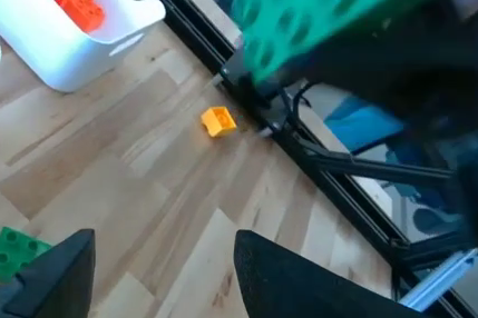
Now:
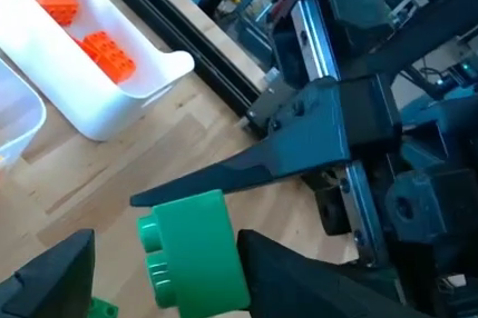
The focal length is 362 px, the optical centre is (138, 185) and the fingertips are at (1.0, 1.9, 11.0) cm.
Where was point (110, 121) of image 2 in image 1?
[77, 70]
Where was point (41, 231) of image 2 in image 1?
[2, 182]
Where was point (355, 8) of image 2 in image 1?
out of view
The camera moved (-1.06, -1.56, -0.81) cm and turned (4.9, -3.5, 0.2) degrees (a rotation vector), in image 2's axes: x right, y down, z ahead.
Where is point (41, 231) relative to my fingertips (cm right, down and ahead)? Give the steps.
Same point in image 1: (2, 182)
Lens distortion: small
Corrected for the turn = (2, 182) rotated by (-4.9, 3.5, -0.2) degrees = (26, 213)
Parallax in y = 213 - 231 = -18 px
Pixels from centre = 213 - 185 = 28 px
Depth = (focal length * move down - pixels from centre * move ahead) / parallax = (362 * (-1.56) - 28 * (-0.81)) / (-18) = (-564.72 - (-22.68)) / (-18) = -542.04 / (-18) = 30.1 cm
Right of the camera = (x - centre x) * depth / focal length = (41 - 138) * 30.1 / 362 = -8.1 cm
Down from the camera = (y - centre y) * depth / focal length = (231 - 185) * 30.1 / 362 = 3.8 cm
Offset = (right, down, depth) - fingertips = (-8.1, 3.8, 30.1) - (1.0, 1.9, 11.0) = (-9.1, 1.9, 19.1) cm
Would closing now pinch that exact spot? no
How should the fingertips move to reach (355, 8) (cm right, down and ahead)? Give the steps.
Same point in image 1: out of view, so can't triangulate
Estimated depth ≈ 15.3 cm
Right of the camera ≈ 9.3 cm
Down from the camera ≈ -7.6 cm
Offset = (right, down, depth) - fingertips = (9.3, -7.6, 15.3) - (1.0, 1.9, 11.0) = (8.3, -9.5, 4.3) cm
Would closing now pinch that exact spot? no
